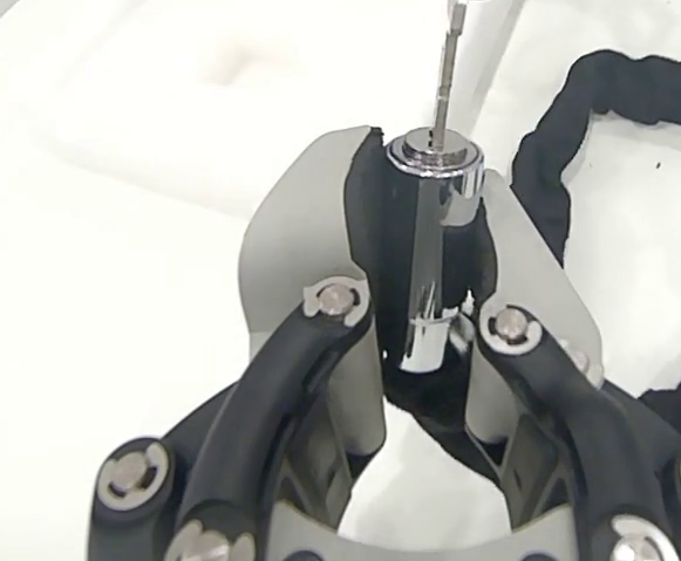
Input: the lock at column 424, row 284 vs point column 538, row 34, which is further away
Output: Point column 538, row 34
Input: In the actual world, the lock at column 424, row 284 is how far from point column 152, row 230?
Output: Roughly 189mm
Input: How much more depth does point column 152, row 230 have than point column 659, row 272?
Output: Roughly 56mm
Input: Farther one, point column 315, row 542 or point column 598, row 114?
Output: Point column 598, row 114
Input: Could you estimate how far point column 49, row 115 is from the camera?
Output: Roughly 276mm
